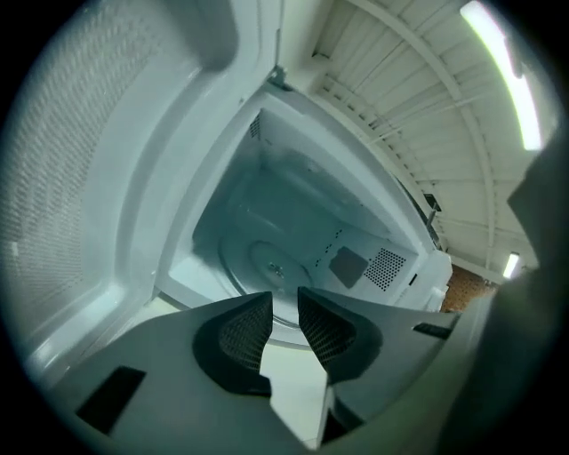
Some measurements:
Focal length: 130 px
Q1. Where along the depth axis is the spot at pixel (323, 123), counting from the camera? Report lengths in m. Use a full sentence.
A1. The range from the camera to the spot at pixel (323, 123) is 0.099 meters.

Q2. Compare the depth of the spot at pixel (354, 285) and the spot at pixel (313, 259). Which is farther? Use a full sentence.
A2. Of the spot at pixel (354, 285) and the spot at pixel (313, 259), the more remote from the camera is the spot at pixel (313, 259).

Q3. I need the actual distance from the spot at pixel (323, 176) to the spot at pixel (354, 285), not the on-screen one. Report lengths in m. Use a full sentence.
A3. As the crow flies, the spot at pixel (323, 176) to the spot at pixel (354, 285) is 0.224 meters.

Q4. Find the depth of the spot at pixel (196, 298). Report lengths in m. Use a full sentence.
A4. The spot at pixel (196, 298) is at a depth of 0.114 meters.

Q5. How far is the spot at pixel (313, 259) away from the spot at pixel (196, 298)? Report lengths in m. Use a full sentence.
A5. The vector from the spot at pixel (313, 259) to the spot at pixel (196, 298) has a length of 0.341 meters.

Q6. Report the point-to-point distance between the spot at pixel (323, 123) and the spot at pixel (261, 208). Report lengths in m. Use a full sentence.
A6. The spot at pixel (261, 208) lies at a distance from the spot at pixel (323, 123) of about 0.276 meters.

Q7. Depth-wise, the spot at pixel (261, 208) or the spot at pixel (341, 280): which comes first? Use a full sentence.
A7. For the spot at pixel (261, 208) versus the spot at pixel (341, 280), closer to the camera is the spot at pixel (341, 280).

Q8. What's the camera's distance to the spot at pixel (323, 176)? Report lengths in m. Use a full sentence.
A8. The distance between the camera and the spot at pixel (323, 176) comes out to 0.220 meters.

